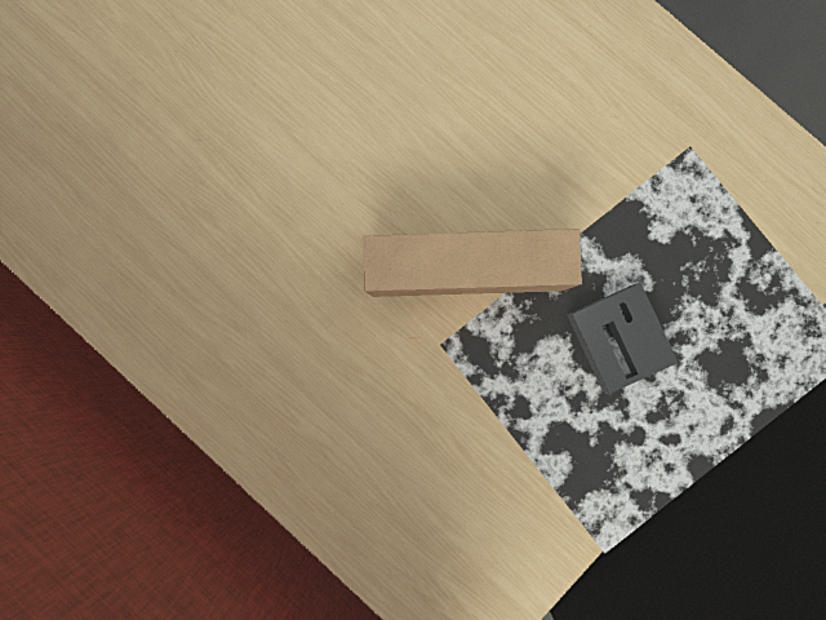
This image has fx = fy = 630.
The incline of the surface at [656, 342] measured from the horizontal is 0°.
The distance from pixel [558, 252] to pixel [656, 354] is 7.5 inches.
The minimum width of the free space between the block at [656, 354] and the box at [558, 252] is 1.2 inches.
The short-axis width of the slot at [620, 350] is 0.6 inches.
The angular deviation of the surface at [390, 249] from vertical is 90°.
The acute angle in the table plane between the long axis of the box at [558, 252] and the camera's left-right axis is 2°.
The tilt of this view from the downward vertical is 3°.
